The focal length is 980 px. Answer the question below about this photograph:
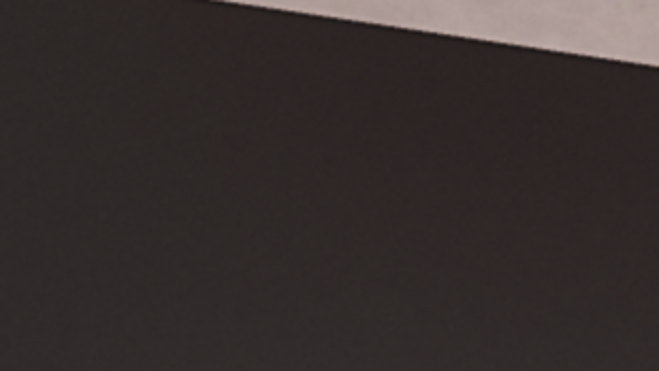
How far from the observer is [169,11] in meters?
0.658

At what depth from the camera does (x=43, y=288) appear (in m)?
0.544

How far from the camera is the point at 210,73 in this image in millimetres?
631

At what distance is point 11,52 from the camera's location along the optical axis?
0.633 m

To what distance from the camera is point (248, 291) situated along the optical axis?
54.7cm

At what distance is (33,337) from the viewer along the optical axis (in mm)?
529

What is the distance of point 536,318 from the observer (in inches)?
21.39

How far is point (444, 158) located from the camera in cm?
60.2

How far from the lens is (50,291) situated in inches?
21.41
